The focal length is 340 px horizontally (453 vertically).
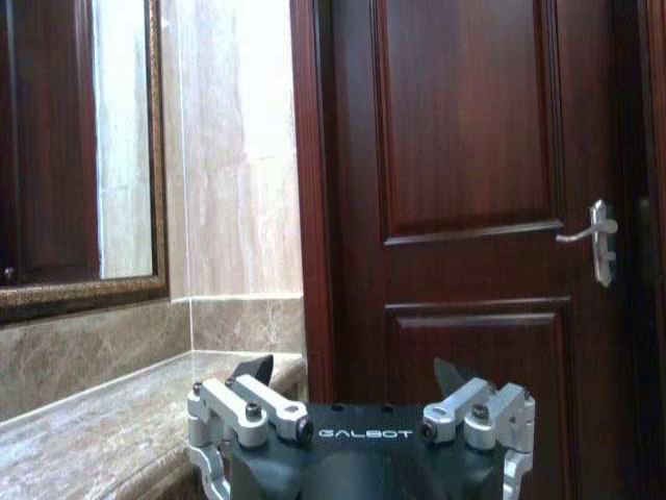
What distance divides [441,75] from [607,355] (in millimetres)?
664

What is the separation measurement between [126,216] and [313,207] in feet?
2.11

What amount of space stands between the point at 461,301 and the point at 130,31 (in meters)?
1.17

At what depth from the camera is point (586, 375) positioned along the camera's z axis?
2.694 feet

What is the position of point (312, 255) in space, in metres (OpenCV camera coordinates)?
(-0.071, 0.011, 0.952)

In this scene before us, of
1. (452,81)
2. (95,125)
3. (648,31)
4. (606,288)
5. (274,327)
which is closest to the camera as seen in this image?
(648,31)

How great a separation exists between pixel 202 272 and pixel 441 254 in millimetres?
721

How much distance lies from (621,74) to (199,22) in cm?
114.4

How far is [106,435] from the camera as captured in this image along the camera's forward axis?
1.685ft

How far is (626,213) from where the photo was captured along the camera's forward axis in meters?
0.77

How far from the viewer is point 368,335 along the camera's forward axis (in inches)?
38.83

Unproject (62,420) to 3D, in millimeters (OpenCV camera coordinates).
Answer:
(-468, 217, 571)

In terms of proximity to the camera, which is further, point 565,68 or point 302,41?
point 302,41

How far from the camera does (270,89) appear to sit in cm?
101.9

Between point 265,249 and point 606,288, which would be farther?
point 265,249

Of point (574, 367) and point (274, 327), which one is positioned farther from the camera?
point (274, 327)

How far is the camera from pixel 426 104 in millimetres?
941

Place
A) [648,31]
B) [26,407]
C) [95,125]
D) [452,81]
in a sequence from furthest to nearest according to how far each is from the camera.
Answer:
1. [95,125]
2. [452,81]
3. [648,31]
4. [26,407]

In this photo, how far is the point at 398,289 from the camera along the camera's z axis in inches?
37.90

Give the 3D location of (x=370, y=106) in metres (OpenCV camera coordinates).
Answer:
(0.095, -0.313, 0.989)

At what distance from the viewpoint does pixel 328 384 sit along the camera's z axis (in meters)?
0.94

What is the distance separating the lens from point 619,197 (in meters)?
0.79

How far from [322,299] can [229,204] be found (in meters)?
0.38
